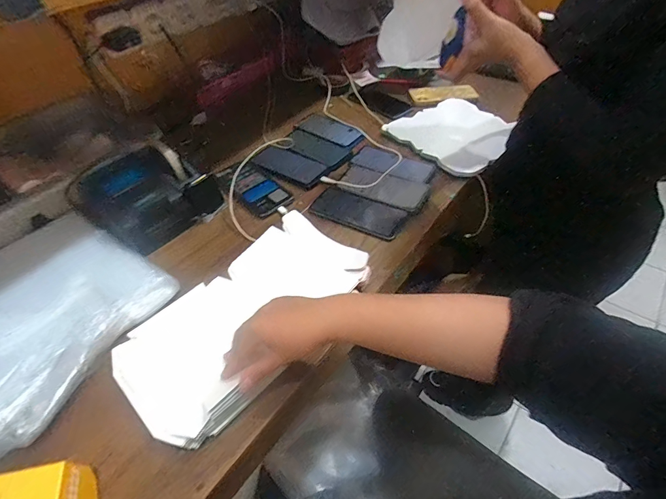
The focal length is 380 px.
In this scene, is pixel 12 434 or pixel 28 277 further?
pixel 28 277

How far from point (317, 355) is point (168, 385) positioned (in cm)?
18.2

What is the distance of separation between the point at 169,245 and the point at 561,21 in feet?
2.410

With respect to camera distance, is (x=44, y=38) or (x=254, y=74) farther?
(x=254, y=74)

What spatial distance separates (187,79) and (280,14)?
0.254 m

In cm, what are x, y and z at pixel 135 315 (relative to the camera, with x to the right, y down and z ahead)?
(-26.1, 8.8, 51.6)

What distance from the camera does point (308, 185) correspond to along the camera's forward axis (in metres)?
0.712

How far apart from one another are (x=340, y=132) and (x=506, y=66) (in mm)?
380

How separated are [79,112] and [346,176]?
0.556 metres

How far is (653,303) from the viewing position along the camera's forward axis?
4.563 feet

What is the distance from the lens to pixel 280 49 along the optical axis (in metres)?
0.913

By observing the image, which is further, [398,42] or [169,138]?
[169,138]

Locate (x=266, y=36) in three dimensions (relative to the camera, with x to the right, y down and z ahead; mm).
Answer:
(-152, -495, 895)

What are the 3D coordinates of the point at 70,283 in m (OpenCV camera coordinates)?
(-0.370, 0.048, 0.555)

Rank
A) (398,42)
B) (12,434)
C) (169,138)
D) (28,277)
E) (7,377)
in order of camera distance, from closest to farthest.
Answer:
(12,434), (7,377), (28,277), (398,42), (169,138)

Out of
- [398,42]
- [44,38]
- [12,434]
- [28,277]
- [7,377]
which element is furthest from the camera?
[44,38]

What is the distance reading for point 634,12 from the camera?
1.557ft

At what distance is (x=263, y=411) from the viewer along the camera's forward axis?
0.463 meters

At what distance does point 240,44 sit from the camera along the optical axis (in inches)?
35.09

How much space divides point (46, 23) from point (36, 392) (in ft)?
2.157

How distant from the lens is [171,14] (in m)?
0.805

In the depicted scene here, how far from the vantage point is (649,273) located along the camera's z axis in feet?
4.511

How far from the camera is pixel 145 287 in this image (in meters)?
0.547
